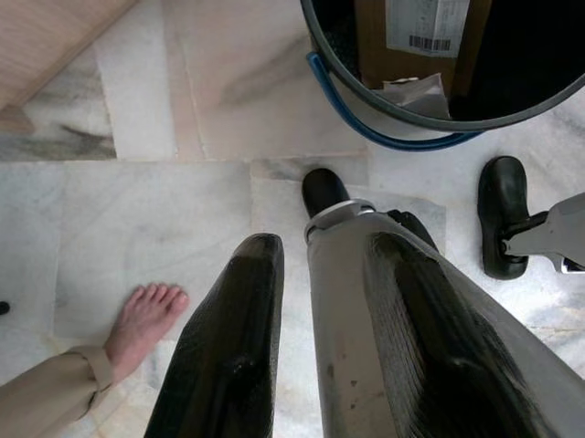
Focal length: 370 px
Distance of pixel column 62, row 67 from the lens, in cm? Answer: 60.7
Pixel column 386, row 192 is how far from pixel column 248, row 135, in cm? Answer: 25.1
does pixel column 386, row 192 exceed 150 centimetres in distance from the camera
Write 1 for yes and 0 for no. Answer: 0
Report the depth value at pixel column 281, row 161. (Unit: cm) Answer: 62.7
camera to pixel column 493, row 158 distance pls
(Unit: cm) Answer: 60.7
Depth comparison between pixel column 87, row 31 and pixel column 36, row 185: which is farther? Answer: pixel column 36, row 185
